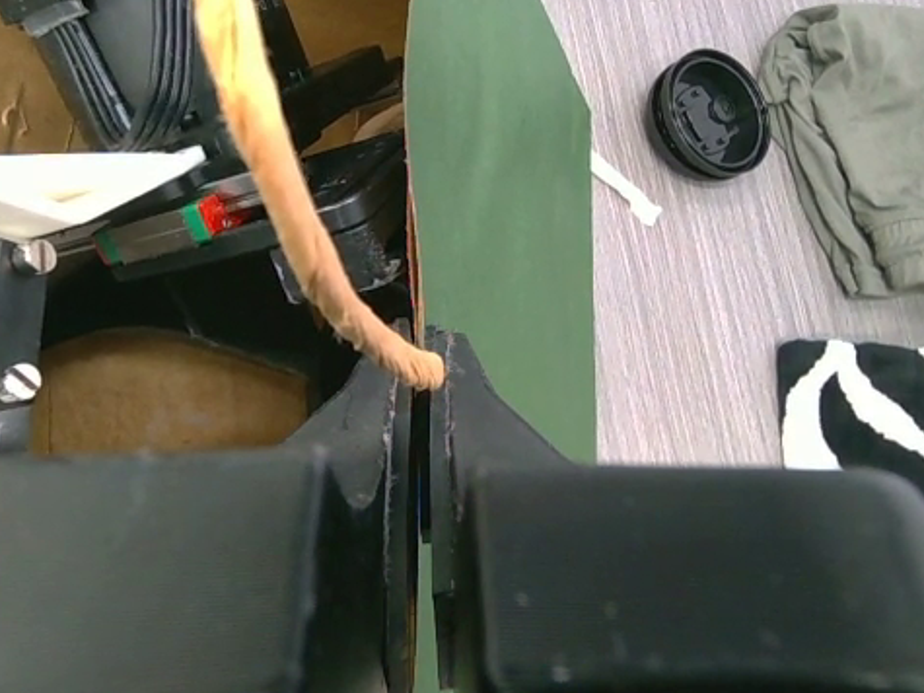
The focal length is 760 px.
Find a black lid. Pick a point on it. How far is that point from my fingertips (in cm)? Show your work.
Where the fingertips would meet: at (426, 350), depth ≈ 14.9 cm
Black lid: at (707, 123), depth ≈ 53.0 cm
Forward = object depth - fingertip depth = 53.0 - 14.9 = 38.1 cm
Right of the fingertips ≈ 18.9 cm
Down from the fingertips ≈ -11.2 cm
Straight-line distance = √(forward² + right² + down²) = √(38.1² + 18.9² + (-11.2)²) = 44.0 cm
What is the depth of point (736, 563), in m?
0.032
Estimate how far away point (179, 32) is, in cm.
15.6
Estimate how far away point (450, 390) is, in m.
0.107
